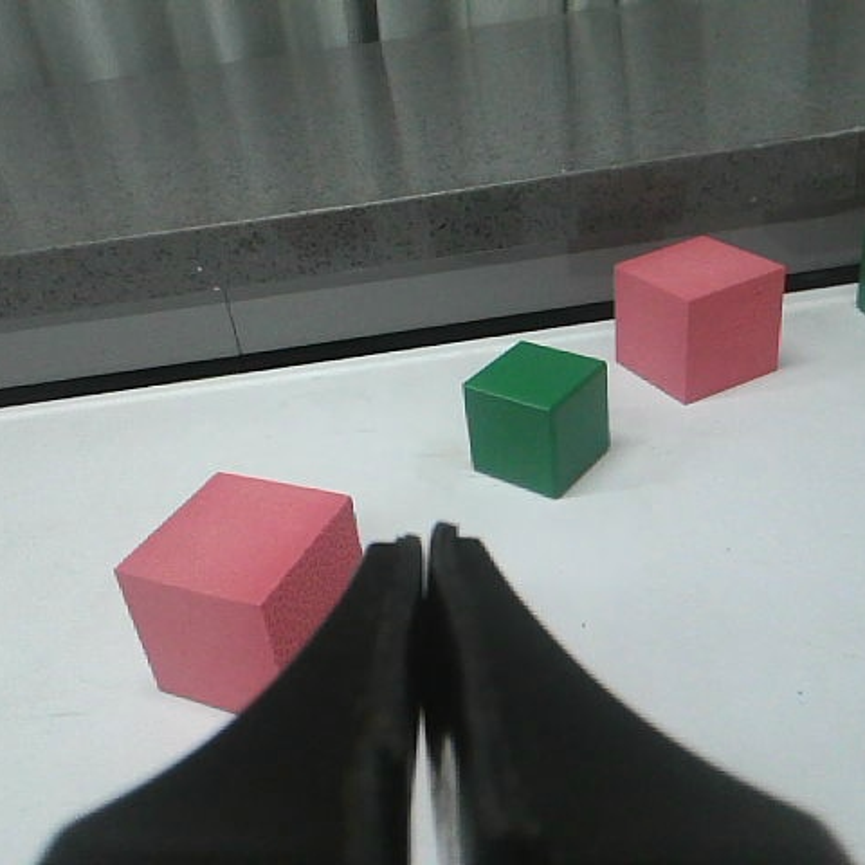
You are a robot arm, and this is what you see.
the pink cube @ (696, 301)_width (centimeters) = 8.1
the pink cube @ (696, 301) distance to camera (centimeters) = 42.6
